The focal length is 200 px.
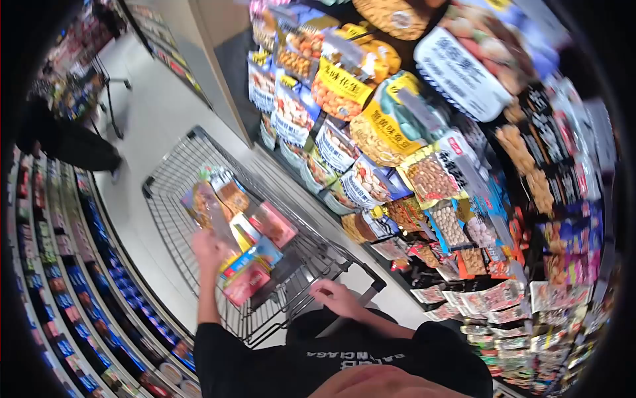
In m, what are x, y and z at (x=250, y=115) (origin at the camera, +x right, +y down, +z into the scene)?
(-0.408, -0.562, 1.097)

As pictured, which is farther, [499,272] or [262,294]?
[262,294]

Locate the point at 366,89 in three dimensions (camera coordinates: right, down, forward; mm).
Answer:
(117, -283, 420)

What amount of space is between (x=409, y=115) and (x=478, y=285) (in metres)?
0.629

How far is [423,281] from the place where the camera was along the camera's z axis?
1.108 m

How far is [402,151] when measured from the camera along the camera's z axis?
18.35 inches

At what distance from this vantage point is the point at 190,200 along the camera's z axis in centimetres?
82.9

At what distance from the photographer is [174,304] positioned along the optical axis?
125.9 cm

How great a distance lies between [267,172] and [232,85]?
66.1 centimetres

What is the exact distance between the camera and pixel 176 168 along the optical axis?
2.356 ft

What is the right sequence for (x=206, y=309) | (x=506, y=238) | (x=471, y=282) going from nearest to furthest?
(x=506, y=238) → (x=206, y=309) → (x=471, y=282)

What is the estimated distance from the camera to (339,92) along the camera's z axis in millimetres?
458

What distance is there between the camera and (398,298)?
1.854 m

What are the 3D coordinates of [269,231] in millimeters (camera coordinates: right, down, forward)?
(-216, 105, 895)

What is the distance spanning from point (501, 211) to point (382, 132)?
14.36 inches

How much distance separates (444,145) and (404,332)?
434 mm

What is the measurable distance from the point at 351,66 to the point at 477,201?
0.441 m

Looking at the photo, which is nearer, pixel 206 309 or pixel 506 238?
pixel 506 238

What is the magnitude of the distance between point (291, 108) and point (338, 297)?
0.668m

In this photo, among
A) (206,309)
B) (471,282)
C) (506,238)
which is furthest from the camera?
(471,282)

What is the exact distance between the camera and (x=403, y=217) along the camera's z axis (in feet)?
2.553

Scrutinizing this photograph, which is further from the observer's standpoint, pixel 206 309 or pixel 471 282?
pixel 471 282

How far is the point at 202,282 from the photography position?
424 millimetres
